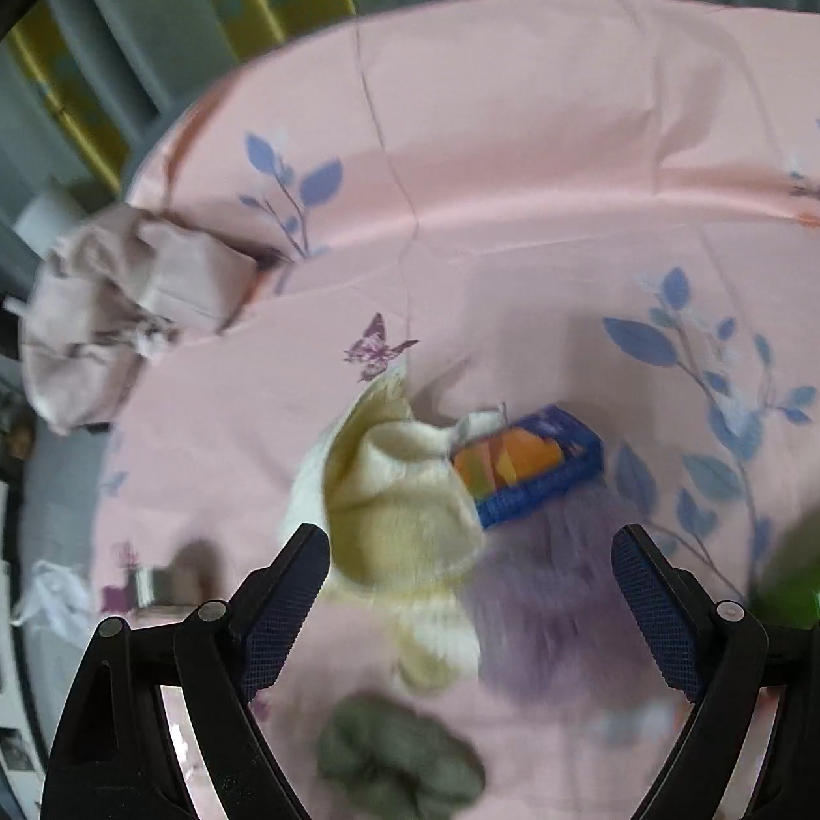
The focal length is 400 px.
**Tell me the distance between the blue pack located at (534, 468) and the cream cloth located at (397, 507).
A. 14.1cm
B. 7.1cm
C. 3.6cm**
B

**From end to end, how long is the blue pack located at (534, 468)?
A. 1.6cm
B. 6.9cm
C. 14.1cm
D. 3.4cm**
B

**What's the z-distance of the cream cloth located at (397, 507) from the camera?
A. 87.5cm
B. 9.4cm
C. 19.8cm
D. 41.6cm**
C

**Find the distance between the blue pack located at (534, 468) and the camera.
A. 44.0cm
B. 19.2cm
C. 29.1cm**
B

